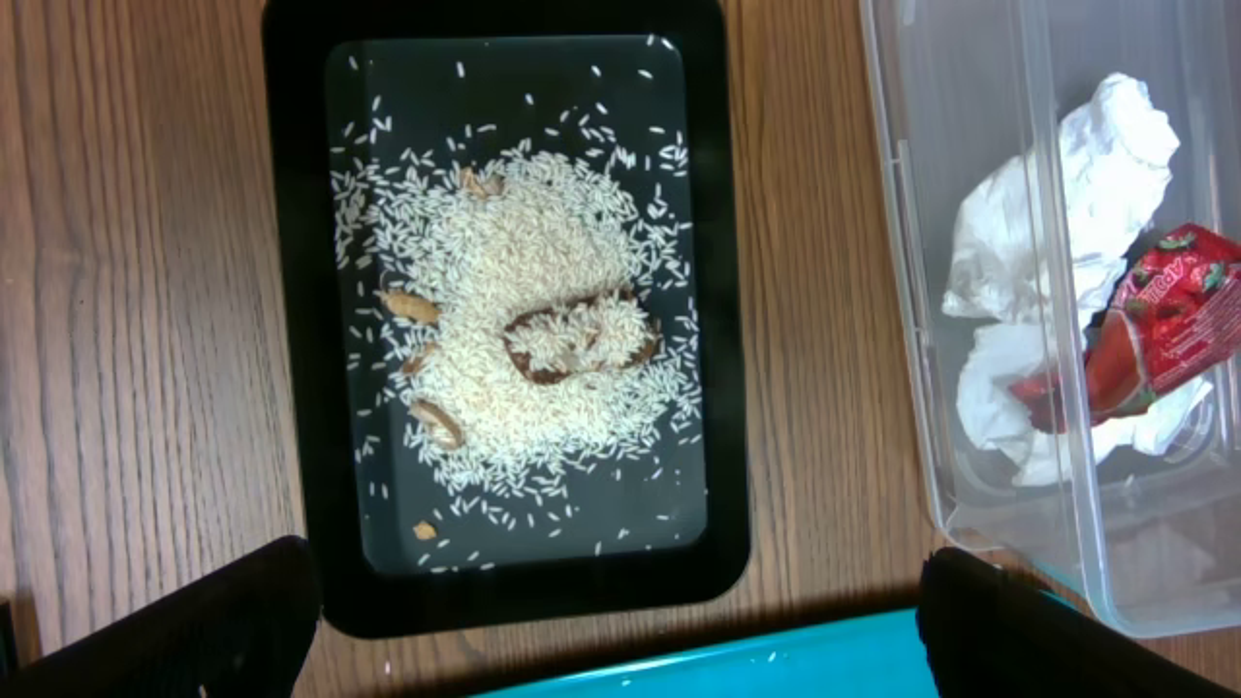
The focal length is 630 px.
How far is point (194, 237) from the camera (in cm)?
28.0
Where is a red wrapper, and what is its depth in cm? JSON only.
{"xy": [1170, 336], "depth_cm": 30.2}
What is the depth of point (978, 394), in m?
0.31
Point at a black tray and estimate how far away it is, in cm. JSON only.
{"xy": [679, 561], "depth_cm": 31.3}
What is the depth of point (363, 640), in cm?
29.7
